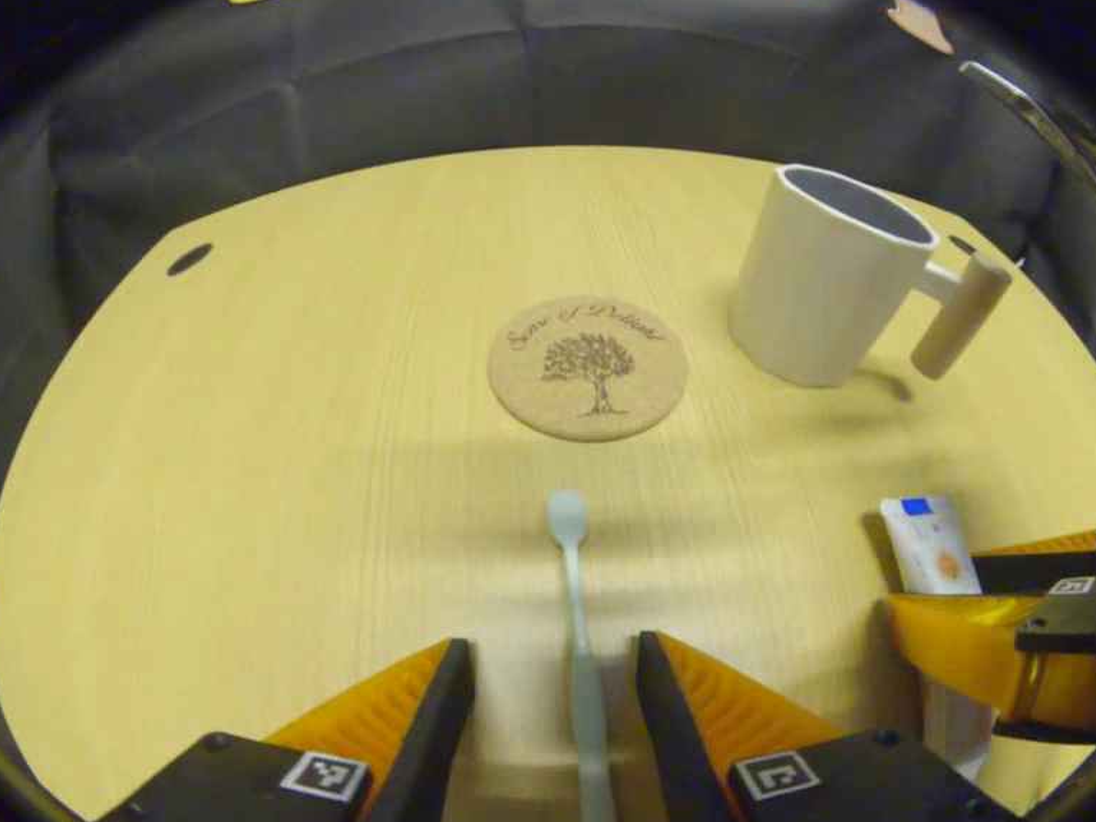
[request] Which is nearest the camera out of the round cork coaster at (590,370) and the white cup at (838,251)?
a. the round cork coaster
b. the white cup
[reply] b
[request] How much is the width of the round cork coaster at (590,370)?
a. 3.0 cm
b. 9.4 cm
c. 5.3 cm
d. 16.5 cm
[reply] b
